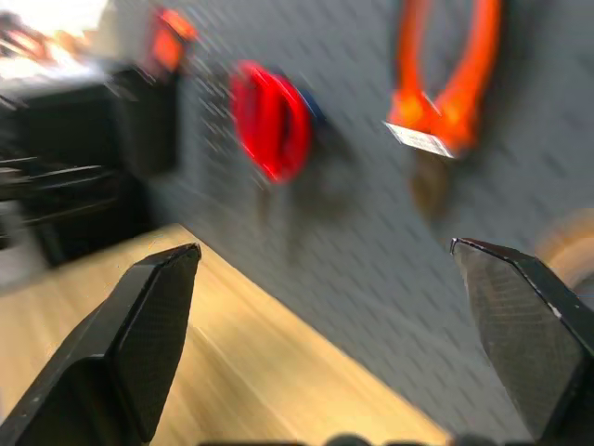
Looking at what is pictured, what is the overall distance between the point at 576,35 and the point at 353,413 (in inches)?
12.82

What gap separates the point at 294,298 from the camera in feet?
1.427

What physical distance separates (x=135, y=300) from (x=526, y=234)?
21.6 centimetres

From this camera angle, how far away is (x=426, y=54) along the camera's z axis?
216 millimetres

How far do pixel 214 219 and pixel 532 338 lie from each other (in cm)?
48.5

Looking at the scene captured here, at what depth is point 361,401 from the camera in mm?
350

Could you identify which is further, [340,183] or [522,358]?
[340,183]

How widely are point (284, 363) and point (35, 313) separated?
334mm

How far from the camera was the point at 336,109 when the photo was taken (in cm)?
28.3

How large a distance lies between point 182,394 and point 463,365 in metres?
0.262

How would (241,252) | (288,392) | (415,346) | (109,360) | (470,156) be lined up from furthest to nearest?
(241,252) → (288,392) → (415,346) → (470,156) → (109,360)

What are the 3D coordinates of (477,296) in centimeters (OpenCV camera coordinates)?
(4.7, 1.8, 9.3)

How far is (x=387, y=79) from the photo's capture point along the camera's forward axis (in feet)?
0.793

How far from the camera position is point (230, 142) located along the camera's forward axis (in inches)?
16.40

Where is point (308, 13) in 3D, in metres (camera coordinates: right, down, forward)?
(0.012, -0.161, 0.273)

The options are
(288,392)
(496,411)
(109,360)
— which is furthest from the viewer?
(288,392)

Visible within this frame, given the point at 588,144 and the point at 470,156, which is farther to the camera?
the point at 470,156

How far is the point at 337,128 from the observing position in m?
0.290

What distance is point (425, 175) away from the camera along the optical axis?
24.5 cm

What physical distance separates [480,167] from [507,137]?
22 millimetres

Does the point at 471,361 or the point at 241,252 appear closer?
the point at 471,361

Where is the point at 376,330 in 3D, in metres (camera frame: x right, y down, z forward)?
(0.078, 0.098, 0.341)

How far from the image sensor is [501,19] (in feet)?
0.607
